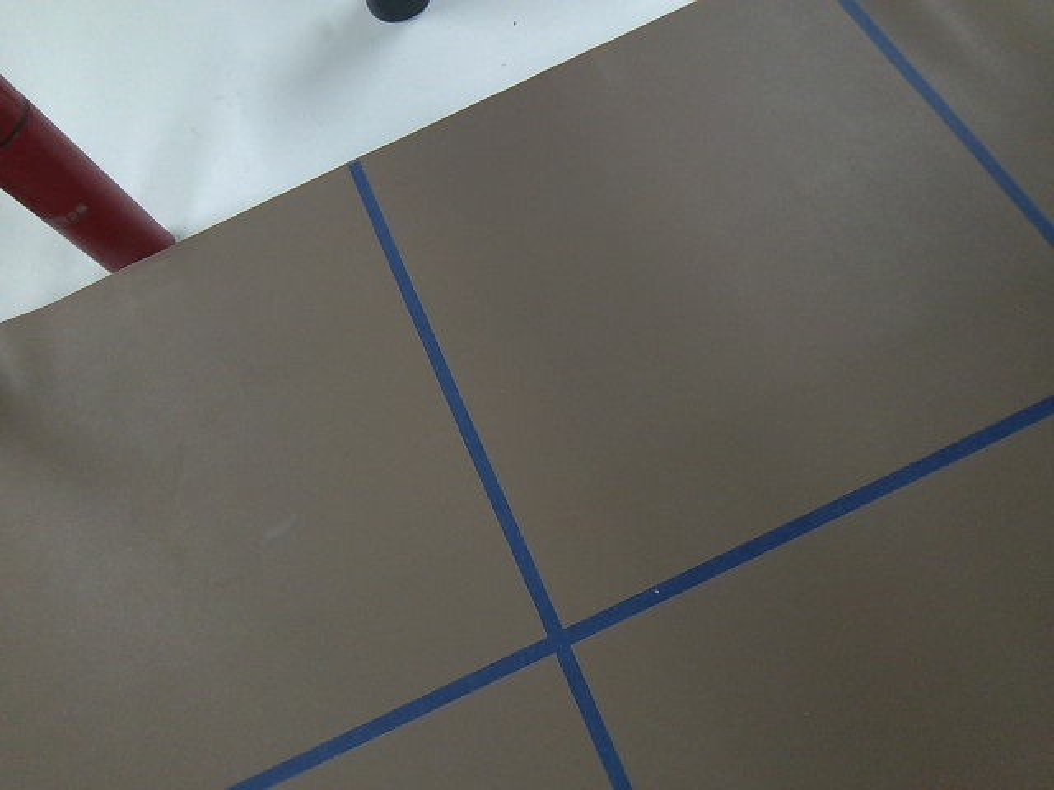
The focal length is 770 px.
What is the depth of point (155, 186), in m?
0.696
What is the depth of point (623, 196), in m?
0.554
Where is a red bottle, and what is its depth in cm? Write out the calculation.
Location: (66, 188)
Edge pixels: (35, 214), (88, 158)
Span in the image = √((88 - 35)² + (214 - 158)²) = 77 px
True span ≈ 5.5 cm
Distance from the camera = focal length · true span / span in the image = 770 · 5.5 / 77 = 55.0 cm
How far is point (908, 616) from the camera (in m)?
0.432
